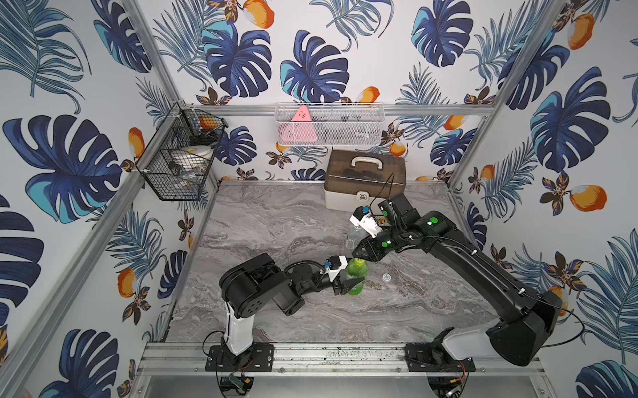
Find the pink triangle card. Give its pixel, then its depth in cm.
(300, 129), 91.4 cm
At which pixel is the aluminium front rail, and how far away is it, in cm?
(340, 358), 77.2 cm
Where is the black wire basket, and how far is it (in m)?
(176, 164), 0.841 m
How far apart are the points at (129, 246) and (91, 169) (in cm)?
23.5
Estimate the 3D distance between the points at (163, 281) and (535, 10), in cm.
146.6
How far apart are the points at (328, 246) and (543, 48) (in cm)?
95.5
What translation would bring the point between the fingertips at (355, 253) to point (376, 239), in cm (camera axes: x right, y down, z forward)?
4.5, -5.3, -8.6
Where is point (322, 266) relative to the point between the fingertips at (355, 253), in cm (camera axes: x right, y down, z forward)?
-9.8, 2.6, -4.5
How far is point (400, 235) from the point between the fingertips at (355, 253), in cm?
20.8
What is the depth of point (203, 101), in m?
0.946
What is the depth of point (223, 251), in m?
1.002
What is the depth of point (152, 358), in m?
0.776
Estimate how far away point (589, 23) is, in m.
0.630
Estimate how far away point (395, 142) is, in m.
1.098
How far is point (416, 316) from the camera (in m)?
0.844
